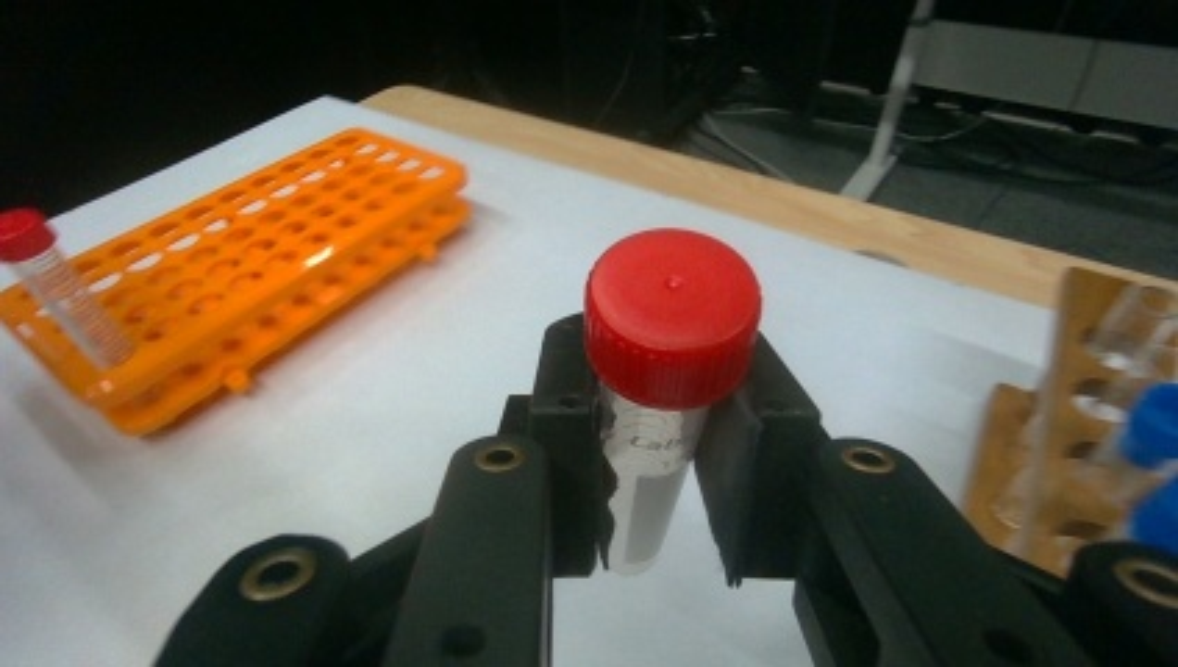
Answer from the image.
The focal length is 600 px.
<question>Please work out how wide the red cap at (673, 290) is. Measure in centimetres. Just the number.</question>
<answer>1.8</answer>
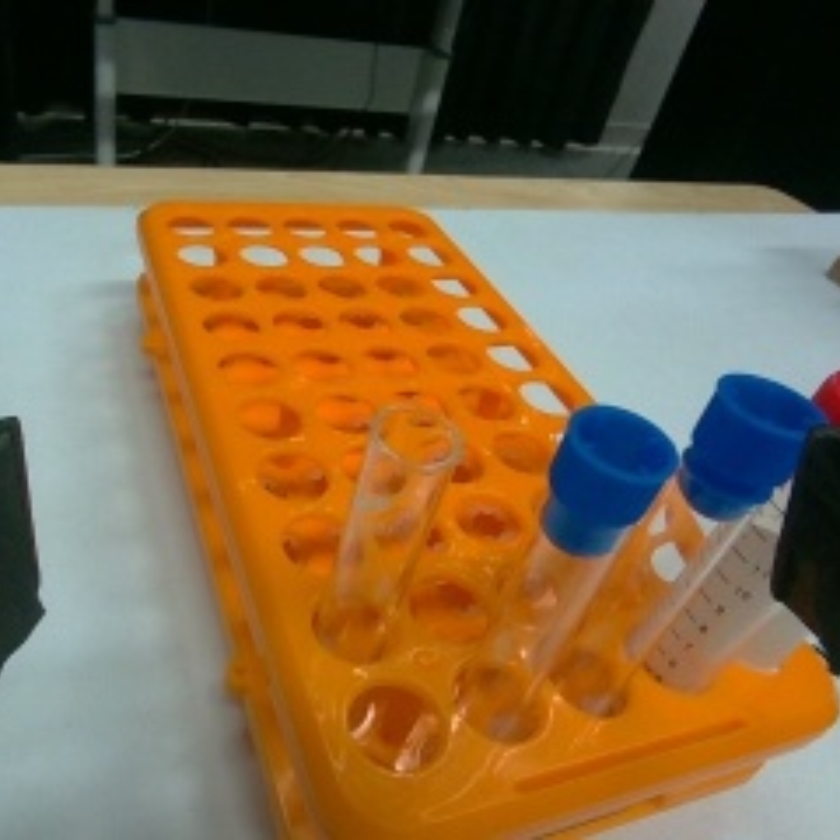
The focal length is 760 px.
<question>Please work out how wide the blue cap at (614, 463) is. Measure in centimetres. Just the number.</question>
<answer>1.4</answer>
